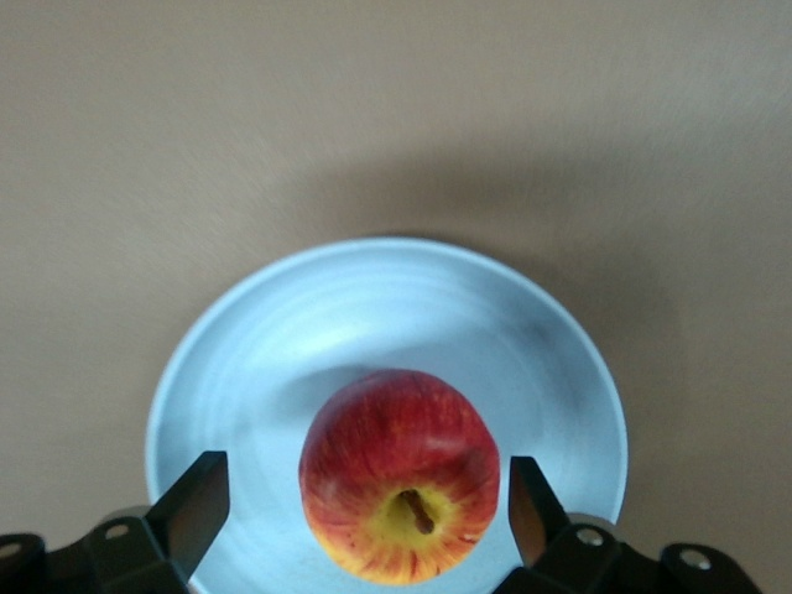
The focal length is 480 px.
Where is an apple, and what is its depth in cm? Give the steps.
Position in the image: (400, 464)
Edge pixels: (352, 383), (445, 569)
Apparent size = sqrt((445 - 352)^2 + (569 - 383)^2) = 208 px
Actual size: about 7.1 cm
Depth = focal length * actual size / apparent size = 480 * 7.1 / 208 = 16.4 cm
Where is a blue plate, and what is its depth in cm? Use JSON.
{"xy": [337, 312], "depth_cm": 20.3}
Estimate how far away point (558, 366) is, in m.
0.204
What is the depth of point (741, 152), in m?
0.200
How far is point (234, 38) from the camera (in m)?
0.189
